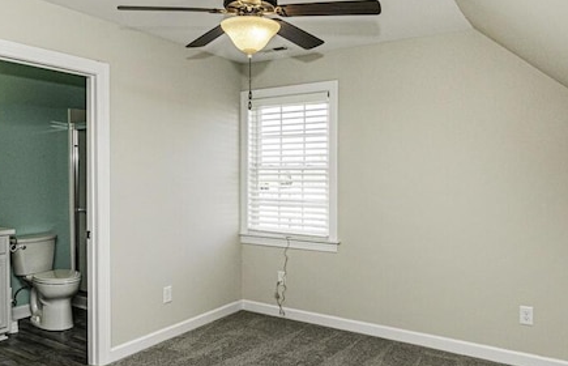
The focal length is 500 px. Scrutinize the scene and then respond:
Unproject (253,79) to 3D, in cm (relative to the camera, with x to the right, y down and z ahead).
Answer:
(-29, -99, 476)

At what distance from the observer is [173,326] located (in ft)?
13.2

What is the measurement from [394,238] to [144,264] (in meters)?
2.00

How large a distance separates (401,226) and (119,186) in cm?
221

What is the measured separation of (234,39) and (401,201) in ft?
7.13

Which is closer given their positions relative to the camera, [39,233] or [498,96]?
[498,96]

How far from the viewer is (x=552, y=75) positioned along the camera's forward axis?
3313 millimetres

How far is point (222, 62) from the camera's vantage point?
4.58 metres

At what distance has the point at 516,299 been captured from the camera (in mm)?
3623

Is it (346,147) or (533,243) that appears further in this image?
(346,147)

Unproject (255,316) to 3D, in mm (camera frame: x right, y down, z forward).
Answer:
(-272, 1252, 4635)

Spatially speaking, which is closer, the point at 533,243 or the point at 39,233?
the point at 533,243

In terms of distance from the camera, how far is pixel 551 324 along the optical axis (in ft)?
11.5

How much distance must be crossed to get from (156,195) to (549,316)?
2.96m

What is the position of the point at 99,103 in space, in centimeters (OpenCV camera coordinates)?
(-128, -55, 340)

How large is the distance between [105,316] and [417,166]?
8.52ft

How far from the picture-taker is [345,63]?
4297mm

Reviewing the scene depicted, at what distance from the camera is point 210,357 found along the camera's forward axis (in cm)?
361

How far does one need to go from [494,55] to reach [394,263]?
1.72 m

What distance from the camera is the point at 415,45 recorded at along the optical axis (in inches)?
156

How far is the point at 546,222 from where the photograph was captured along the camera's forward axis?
11.5 ft
